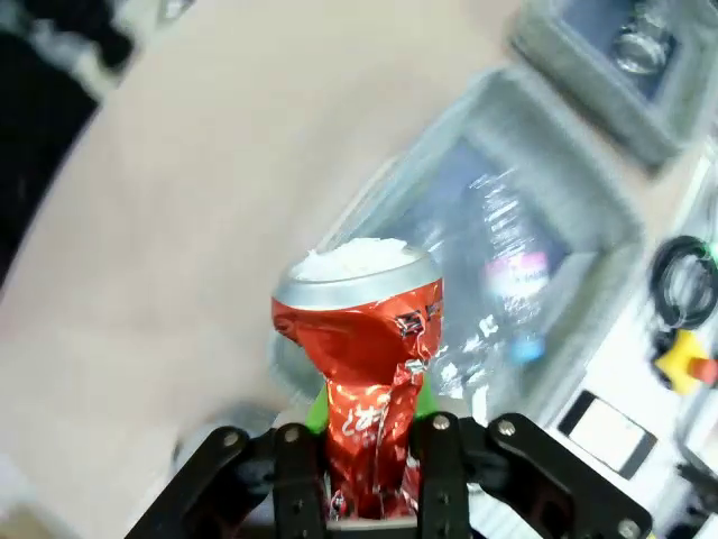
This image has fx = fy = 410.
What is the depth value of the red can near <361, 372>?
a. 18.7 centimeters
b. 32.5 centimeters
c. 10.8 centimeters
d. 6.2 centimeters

c

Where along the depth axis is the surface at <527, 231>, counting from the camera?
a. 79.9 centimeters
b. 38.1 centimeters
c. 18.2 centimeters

b

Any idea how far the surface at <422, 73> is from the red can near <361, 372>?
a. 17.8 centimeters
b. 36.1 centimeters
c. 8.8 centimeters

b

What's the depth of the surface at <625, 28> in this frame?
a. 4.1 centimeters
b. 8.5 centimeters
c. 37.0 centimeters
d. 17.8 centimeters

c

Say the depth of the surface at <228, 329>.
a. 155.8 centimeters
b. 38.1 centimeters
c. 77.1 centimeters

b

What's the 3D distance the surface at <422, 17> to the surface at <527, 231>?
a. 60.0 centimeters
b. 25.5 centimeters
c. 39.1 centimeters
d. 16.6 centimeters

b

